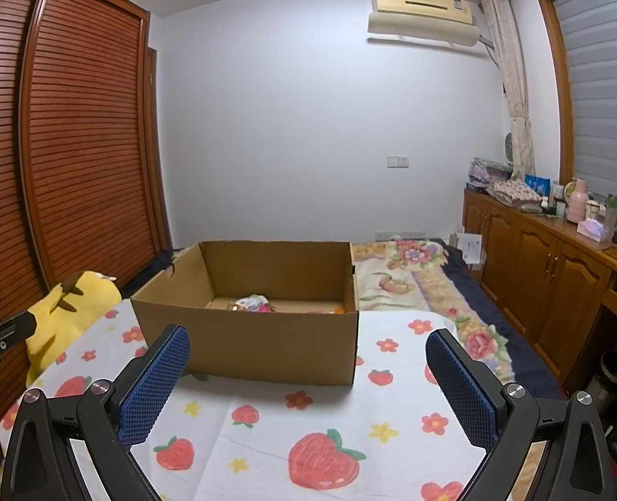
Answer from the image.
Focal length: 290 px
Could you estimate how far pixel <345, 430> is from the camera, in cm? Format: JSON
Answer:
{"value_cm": 28}
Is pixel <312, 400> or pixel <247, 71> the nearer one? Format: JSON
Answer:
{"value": "pixel <312, 400>"}
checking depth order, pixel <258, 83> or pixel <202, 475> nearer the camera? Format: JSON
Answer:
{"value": "pixel <202, 475>"}
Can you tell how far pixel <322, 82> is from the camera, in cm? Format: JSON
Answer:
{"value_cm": 183}
